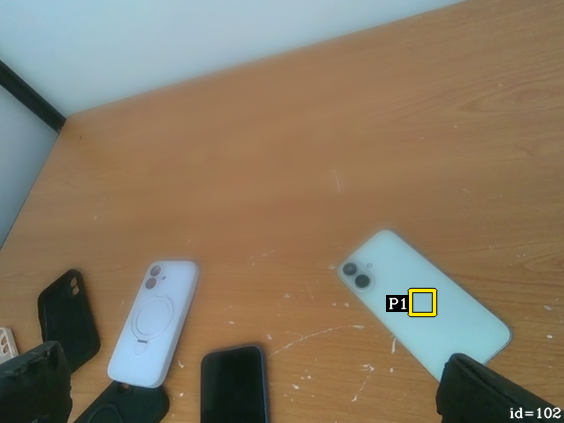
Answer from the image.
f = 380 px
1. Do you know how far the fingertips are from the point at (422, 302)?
Approximately 28.7 cm
